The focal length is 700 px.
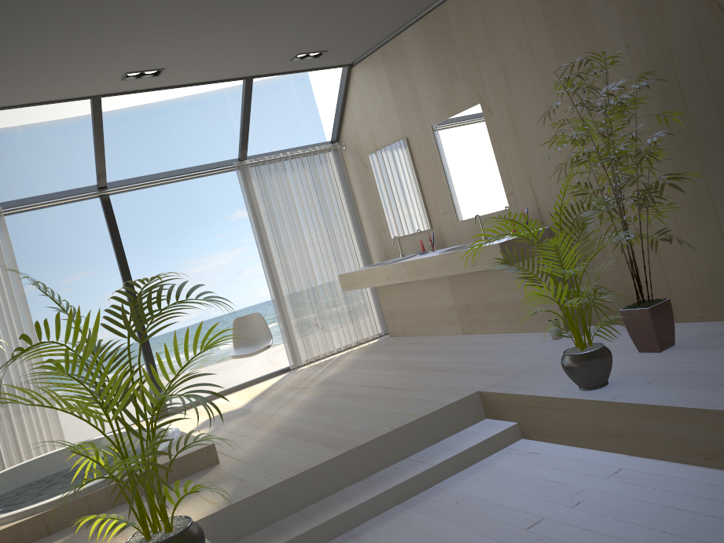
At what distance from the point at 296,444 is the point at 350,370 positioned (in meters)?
1.89

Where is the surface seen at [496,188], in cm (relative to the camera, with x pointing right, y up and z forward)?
(108, 66, 559)

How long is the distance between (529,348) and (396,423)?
1.41 meters

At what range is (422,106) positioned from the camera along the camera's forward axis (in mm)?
6068

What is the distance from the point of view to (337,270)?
7.09 metres

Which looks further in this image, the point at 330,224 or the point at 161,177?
the point at 330,224

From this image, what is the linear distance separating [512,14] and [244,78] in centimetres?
247

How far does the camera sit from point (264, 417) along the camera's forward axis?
5.11 metres

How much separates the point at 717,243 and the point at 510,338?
178 centimetres

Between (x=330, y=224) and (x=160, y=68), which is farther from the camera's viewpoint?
(x=330, y=224)

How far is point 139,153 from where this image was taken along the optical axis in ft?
53.3

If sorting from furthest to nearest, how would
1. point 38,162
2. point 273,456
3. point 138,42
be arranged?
point 38,162, point 138,42, point 273,456

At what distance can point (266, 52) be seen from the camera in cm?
563

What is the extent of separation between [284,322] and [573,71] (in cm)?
353

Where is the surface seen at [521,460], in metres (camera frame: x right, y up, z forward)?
(0.83, -0.98, 3.69)

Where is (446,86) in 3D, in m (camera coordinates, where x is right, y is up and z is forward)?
(0.71, 1.55, 5.74)

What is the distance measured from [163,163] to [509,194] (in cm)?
1260

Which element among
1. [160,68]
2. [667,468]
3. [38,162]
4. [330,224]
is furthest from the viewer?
[38,162]

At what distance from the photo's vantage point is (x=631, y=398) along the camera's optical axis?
3.34 m

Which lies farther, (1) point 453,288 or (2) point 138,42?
(1) point 453,288

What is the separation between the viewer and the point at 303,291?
686cm

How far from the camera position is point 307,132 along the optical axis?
17.3 m

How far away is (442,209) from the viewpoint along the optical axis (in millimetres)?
6215
